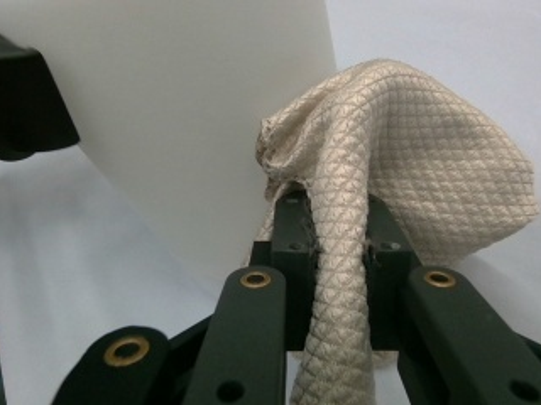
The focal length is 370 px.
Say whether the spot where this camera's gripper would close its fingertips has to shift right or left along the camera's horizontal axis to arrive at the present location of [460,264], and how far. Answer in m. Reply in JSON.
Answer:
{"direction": "right", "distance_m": 0.056}

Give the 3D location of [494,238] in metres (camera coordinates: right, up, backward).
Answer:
(0.062, -0.010, -0.098)

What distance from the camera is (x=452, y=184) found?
3.76 inches

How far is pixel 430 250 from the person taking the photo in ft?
0.362

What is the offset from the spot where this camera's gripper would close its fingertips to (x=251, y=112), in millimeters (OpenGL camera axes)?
(-23, 36, -10)

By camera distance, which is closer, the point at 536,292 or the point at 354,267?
the point at 354,267

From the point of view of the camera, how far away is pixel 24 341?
178mm

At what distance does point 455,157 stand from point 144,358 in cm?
8.6

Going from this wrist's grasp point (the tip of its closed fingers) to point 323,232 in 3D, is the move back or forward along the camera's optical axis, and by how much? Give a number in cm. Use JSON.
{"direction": "back", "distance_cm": 2.9}

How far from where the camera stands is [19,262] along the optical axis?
0.706ft

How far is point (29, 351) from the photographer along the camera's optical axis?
173 mm

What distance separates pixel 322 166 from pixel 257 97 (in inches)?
1.48

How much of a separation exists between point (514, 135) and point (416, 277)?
0.460 feet

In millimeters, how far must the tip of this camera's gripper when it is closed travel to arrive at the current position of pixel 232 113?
50

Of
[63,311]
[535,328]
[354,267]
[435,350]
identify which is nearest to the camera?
[435,350]

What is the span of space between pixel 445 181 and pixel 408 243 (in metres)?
0.031

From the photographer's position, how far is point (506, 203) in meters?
0.093

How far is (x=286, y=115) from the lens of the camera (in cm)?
9.9

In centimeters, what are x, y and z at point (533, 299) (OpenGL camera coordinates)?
(9.2, -3.4, -12.1)

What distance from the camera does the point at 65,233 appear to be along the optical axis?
0.221 metres

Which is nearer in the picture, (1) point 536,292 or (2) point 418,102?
(2) point 418,102

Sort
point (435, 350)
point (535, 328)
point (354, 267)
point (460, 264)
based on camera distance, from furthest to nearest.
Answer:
point (460, 264) → point (535, 328) → point (354, 267) → point (435, 350)

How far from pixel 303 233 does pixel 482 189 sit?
51mm

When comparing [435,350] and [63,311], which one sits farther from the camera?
[63,311]

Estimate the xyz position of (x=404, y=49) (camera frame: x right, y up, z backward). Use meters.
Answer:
(0.090, 0.103, -0.240)

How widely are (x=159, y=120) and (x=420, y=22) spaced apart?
220 millimetres

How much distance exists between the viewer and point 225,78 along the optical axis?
0.389 ft
